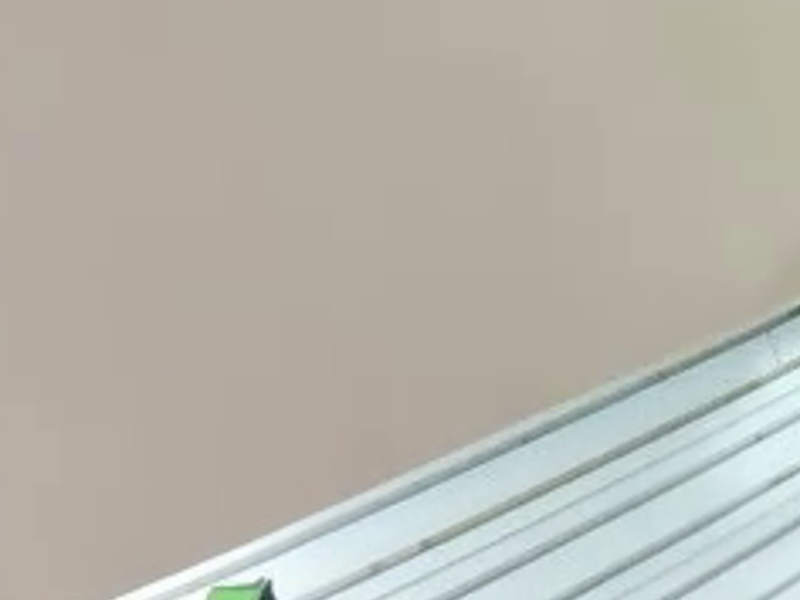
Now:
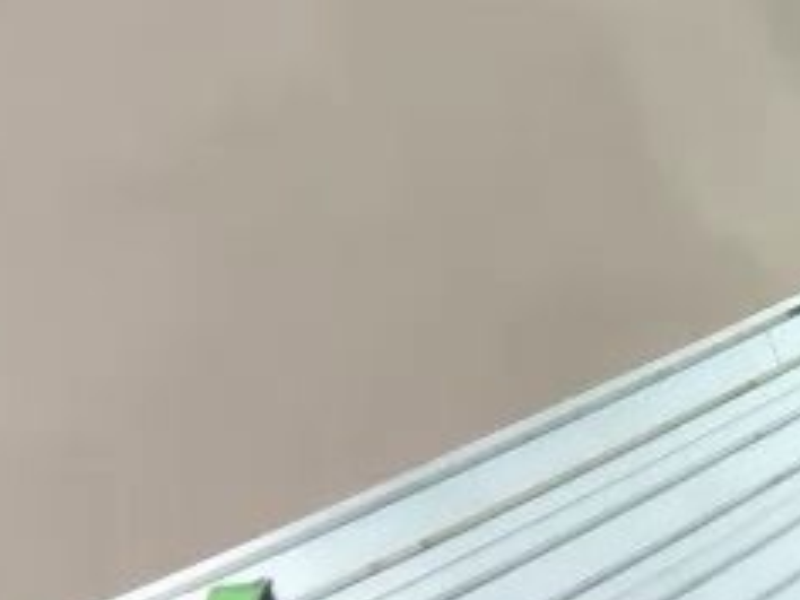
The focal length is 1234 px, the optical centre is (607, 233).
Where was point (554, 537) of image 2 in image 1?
[554, 538]
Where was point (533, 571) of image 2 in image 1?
[534, 572]
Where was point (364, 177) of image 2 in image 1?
[364, 178]
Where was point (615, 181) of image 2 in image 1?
[615, 181]
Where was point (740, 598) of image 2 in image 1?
[741, 599]
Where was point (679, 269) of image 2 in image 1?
[680, 270]
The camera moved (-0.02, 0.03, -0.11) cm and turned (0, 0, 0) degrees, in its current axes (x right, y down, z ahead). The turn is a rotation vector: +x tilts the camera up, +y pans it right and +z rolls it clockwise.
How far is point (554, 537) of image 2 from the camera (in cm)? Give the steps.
In image 1: (554, 538)
Lens distortion: small
Without the rotation = (554, 538) rotated by (0, 0, 0) degrees = (554, 538)
Disparity in y = 538 - 537 = 1 px, too small to triangulate
Depth by eye ~ 66.8 cm
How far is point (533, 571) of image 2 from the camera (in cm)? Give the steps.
In image 1: (534, 572)
Lens distortion: too large to triangulate
Depth by eye ~ 65.7 cm
